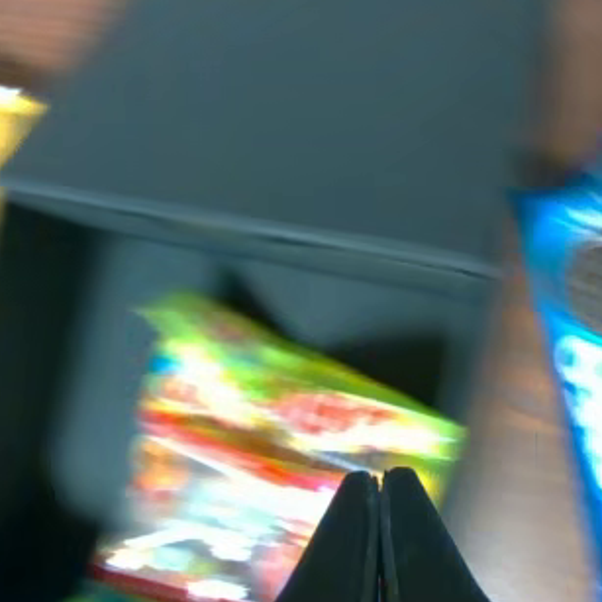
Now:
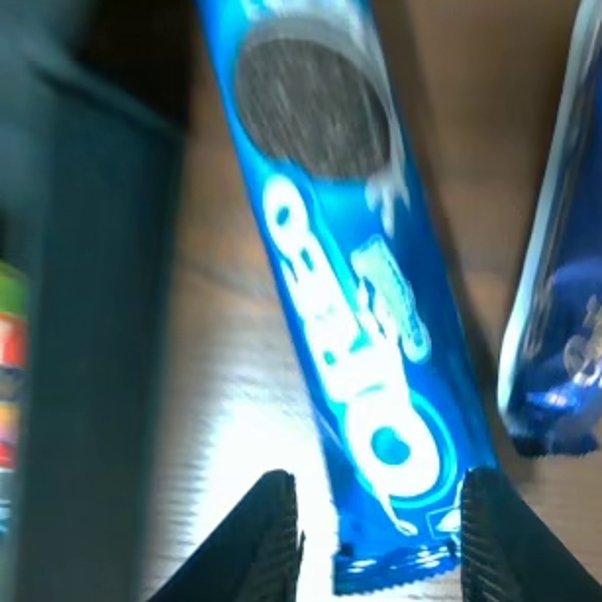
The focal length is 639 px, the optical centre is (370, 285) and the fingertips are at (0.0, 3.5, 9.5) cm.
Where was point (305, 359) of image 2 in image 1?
[579, 460]
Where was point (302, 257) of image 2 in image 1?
[583, 389]
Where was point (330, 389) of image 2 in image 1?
[597, 481]
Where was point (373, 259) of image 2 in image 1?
out of view
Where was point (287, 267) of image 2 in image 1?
[569, 395]
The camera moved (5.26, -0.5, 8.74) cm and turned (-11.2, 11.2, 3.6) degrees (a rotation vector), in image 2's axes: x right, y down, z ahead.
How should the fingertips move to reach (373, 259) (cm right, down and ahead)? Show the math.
Same point in image 1: out of view, so can't triangulate
Depth ≈ 15.8 cm
Right of the camera = (x - centre x) × depth / focal length = (373 - 370) × 15.8 / 639 = 0.1 cm
Down from the camera = (y - centre y) × depth / focal length = (259 - 285) × 15.8 / 639 = -0.6 cm
From the fingertips = (right, down, depth) - fingertips = (0.1, -0.6, 15.8) - (0.0, 3.5, 9.5) = (0.1, -4.1, 6.3) cm
Would the fingertips close on that exact spot? no
